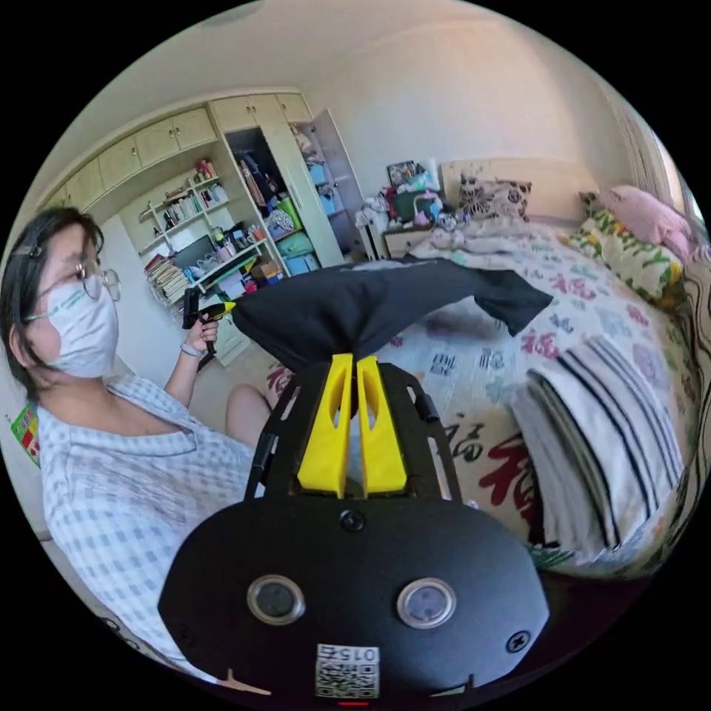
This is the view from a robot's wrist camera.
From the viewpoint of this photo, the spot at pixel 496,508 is 23 centimeters away.
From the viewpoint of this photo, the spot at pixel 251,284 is 209 centimeters away.
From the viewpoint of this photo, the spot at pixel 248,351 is 193 centimeters away.
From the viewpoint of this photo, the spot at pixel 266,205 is 169 centimeters away.
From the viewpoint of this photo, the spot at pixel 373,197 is 169 centimeters away.
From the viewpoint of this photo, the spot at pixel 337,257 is 245 centimeters away.
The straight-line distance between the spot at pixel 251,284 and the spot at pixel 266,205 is 88 centimeters.
